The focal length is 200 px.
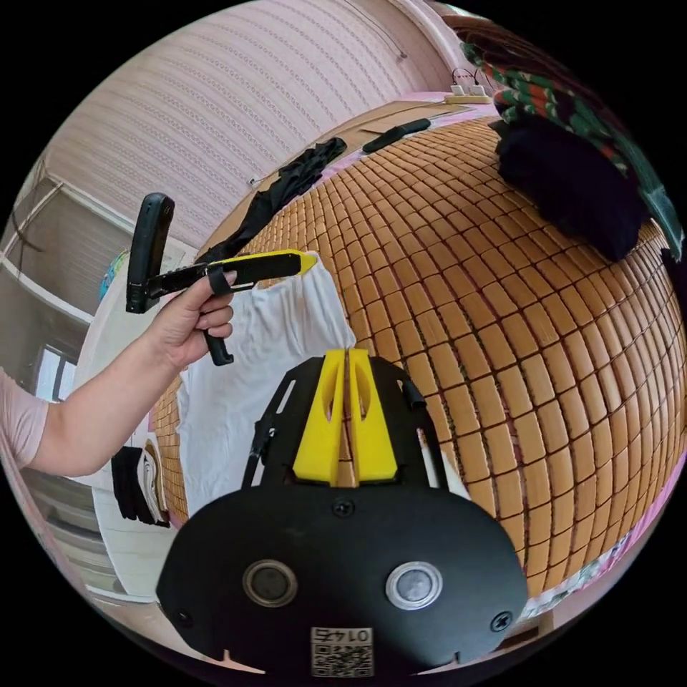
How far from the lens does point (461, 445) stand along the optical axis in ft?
0.457

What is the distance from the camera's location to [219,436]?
0.318 m

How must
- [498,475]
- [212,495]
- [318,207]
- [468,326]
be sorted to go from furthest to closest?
1. [318,207]
2. [212,495]
3. [468,326]
4. [498,475]

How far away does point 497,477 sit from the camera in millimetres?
114

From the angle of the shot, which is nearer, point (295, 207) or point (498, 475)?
point (498, 475)

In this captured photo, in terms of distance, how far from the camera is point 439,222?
0.219 m

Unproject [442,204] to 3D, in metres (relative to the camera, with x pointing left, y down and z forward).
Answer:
(-0.141, -0.213, 0.224)

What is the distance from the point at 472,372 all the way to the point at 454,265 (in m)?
0.121

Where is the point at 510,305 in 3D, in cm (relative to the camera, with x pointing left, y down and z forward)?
(-15.7, -4.4, 14.8)

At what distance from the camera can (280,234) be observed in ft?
1.502

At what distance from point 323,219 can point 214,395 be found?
44.0cm

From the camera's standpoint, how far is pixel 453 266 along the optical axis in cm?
19.3

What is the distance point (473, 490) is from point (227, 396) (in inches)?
15.58

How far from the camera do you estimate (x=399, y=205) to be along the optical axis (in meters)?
0.268

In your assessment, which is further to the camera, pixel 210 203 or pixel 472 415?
pixel 210 203

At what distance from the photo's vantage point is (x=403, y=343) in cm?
19.7

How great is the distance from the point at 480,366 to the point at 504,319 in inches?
2.02

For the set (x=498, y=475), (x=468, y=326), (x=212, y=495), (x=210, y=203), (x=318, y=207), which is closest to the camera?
(x=498, y=475)

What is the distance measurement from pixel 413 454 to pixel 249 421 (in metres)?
0.290

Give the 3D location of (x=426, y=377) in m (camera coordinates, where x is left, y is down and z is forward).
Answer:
(-0.074, 0.024, 0.174)

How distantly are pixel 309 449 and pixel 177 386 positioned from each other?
77.3 centimetres

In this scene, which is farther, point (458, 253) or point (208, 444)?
point (208, 444)

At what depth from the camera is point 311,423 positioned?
7.4cm
